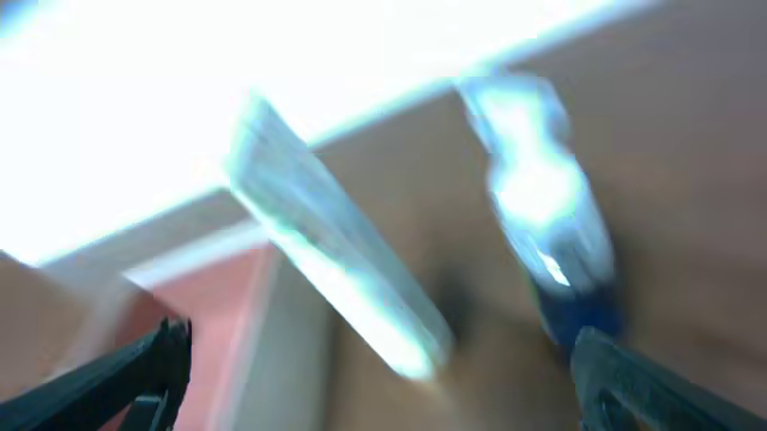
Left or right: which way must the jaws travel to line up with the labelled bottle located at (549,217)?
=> right
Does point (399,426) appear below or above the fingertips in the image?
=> below
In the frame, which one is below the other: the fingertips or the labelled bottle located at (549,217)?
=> the fingertips
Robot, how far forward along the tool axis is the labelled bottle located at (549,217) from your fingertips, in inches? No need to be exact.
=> 3 in
